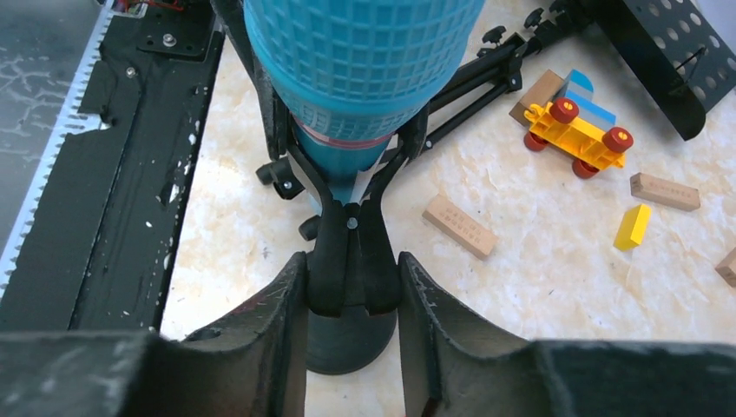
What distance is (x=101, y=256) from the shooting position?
0.318 meters

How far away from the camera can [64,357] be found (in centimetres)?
3.2

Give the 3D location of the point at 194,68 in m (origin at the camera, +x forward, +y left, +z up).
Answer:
(0.407, 0.189, 0.156)

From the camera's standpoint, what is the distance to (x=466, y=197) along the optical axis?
0.401 meters

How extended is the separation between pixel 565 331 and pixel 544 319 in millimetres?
23

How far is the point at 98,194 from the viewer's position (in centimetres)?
33.4

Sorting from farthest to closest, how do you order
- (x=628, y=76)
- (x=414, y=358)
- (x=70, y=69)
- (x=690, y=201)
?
(x=628, y=76) → (x=690, y=201) → (x=70, y=69) → (x=414, y=358)

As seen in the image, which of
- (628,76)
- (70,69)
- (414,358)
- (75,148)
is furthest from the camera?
(628,76)

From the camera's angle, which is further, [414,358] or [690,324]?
[690,324]

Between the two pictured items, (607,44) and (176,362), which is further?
(607,44)

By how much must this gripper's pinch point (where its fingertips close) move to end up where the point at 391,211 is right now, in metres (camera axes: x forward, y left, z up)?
(0.232, -0.027, 0.020)

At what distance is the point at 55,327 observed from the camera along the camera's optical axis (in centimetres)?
29.1

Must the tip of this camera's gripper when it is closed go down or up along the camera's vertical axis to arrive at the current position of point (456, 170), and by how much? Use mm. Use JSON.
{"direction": "up", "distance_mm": 65}

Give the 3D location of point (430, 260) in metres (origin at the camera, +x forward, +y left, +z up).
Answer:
(0.368, -0.061, -0.048)

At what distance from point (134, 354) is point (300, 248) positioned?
31.9 cm

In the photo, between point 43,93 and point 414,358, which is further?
point 43,93

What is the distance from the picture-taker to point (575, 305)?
1.226 feet

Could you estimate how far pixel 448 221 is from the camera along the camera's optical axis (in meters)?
0.371

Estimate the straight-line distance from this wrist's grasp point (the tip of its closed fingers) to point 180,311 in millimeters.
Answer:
237

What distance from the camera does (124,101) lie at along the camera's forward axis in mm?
373

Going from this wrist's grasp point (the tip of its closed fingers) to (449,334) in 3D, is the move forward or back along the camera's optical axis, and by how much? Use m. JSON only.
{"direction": "back", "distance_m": 0.074}

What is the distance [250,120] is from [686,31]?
62.5cm

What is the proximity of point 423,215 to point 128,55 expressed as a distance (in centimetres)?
35.4

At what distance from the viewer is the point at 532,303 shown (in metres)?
0.368

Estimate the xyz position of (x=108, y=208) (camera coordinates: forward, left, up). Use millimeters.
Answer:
(333, 234, 3)

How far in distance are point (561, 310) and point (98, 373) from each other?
40.9cm

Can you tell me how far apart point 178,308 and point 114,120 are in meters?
0.198
